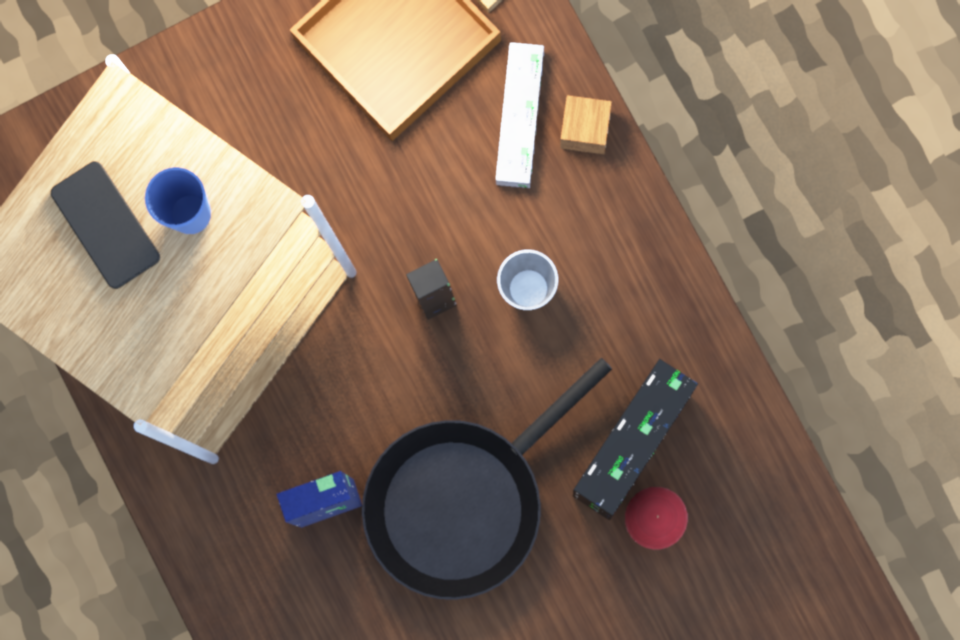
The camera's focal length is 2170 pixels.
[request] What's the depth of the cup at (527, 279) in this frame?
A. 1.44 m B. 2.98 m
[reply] B
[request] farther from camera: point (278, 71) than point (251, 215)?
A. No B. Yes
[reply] B
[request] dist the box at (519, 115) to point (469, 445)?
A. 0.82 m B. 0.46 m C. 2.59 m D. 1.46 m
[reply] B
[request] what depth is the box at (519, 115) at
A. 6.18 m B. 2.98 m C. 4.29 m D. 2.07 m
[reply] B
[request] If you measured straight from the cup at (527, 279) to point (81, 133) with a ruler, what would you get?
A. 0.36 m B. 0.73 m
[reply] B
